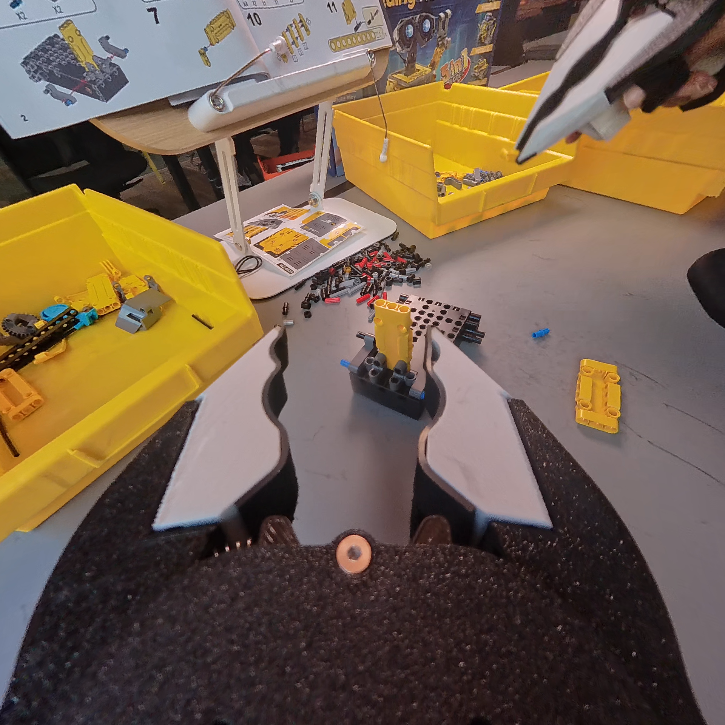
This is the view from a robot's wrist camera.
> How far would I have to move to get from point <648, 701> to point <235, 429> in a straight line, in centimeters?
8.7 cm.
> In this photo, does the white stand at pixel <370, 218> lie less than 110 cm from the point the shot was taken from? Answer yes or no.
Yes.
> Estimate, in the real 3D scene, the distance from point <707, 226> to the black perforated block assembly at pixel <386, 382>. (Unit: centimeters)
42.4 cm.
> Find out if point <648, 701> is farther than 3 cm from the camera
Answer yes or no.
Yes.
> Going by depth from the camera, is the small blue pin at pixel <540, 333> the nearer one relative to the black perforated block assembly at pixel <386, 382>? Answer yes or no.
No.
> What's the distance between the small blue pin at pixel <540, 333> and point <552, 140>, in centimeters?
15.6 cm.
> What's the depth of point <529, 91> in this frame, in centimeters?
46.0 cm.
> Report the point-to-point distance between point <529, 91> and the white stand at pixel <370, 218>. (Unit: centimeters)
31.8 cm.
